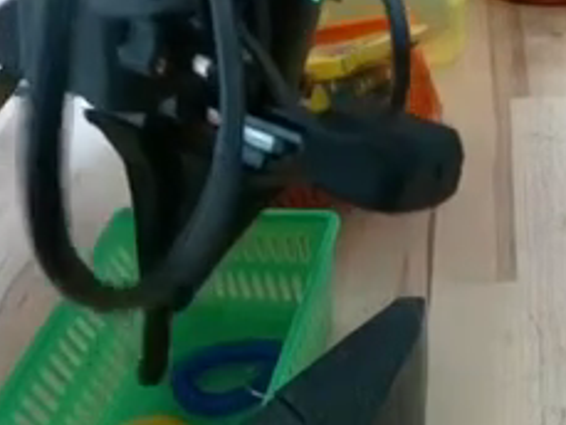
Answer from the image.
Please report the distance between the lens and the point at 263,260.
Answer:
~15.5 inches
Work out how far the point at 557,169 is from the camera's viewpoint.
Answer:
~17.4 inches
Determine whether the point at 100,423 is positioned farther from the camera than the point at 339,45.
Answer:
no
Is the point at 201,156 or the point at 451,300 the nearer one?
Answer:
the point at 201,156
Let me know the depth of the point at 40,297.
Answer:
~18.3 inches
